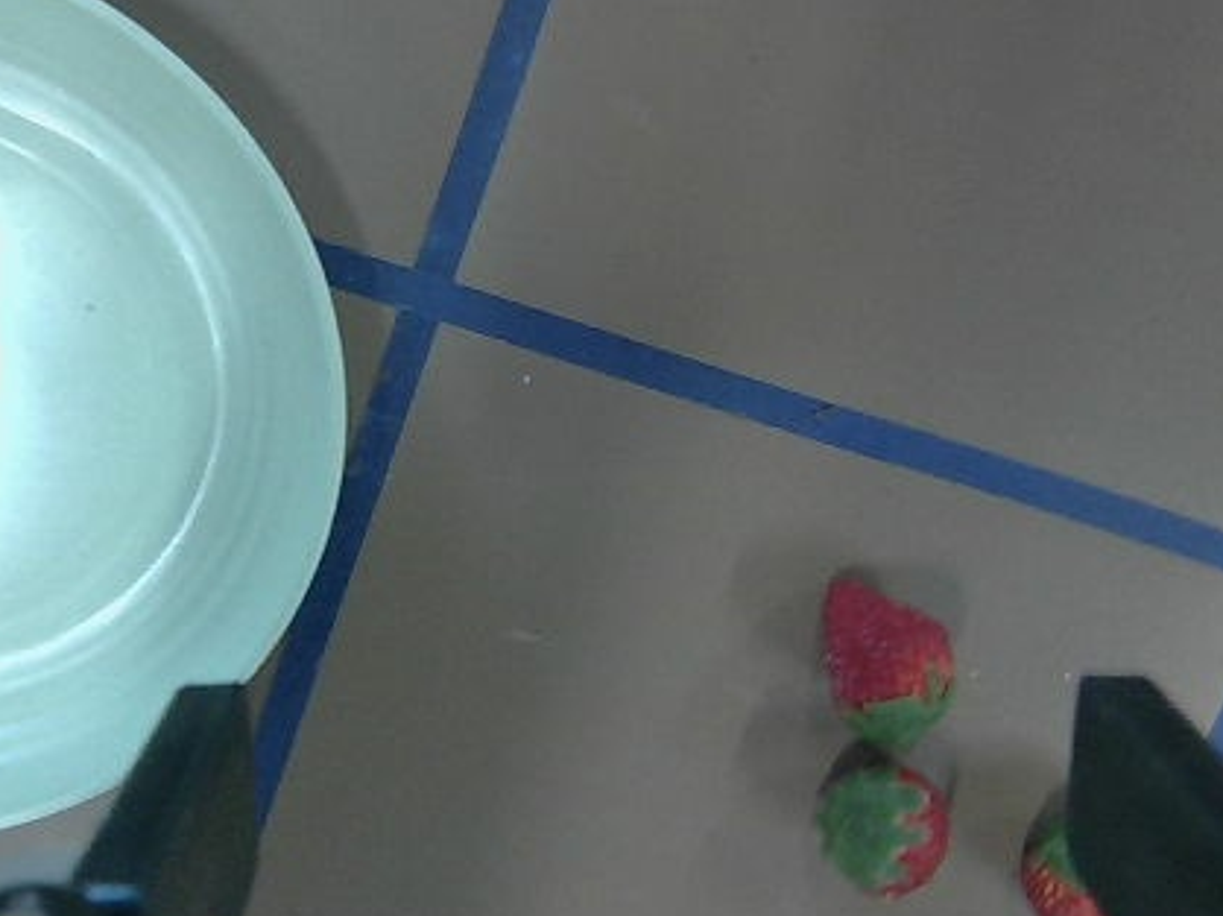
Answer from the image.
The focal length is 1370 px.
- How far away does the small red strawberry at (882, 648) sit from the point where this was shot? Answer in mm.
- ~320 mm
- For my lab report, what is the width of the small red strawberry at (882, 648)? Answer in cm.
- ~3.1 cm
